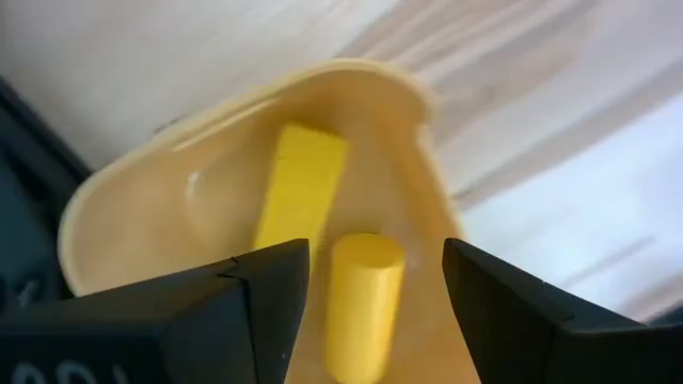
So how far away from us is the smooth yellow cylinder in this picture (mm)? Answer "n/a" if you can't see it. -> 141
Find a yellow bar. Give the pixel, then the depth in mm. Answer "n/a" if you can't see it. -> <299, 192>, 137 millimetres
